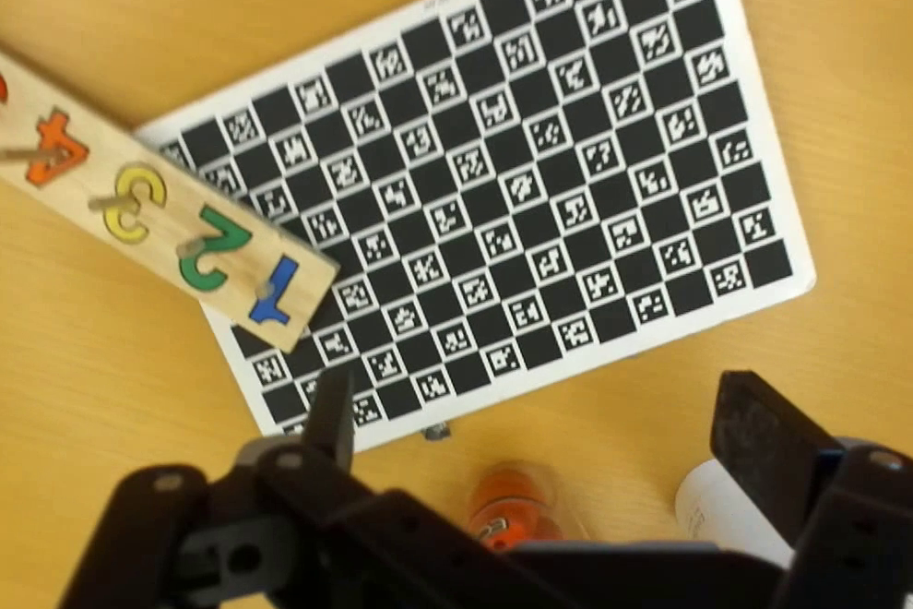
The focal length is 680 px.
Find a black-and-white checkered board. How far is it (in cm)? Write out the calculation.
Pixel: (514, 147)
Edge pixels: (417, 4), (552, 381)
Size in pixels = √((552 − 417)² + (381 − 4)²) = 400 px
True size ≈ 20.0 cm
Depth = focal length × true size / size in pixels = 680 × 20.0 / 400 = 34.0 cm
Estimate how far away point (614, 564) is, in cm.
9.3
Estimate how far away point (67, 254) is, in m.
0.371
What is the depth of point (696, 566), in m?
0.093
